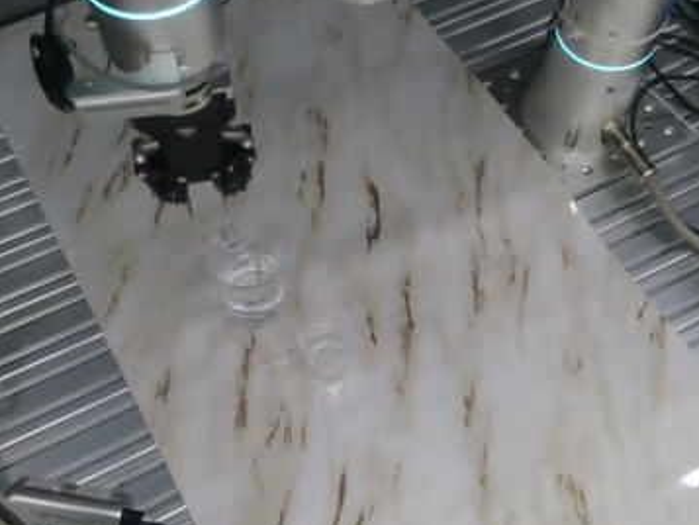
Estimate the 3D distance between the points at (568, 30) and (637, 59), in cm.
9.1
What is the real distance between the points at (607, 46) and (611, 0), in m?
0.07
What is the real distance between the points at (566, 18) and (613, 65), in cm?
8.0
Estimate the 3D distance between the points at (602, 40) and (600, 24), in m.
0.02
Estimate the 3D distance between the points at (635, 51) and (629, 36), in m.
0.04
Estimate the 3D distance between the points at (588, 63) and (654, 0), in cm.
11.4
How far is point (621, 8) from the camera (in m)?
1.00
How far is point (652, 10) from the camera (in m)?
1.00
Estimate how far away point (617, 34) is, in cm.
103.0
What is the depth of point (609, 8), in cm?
100.1
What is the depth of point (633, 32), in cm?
102.8
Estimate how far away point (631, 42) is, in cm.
104.3
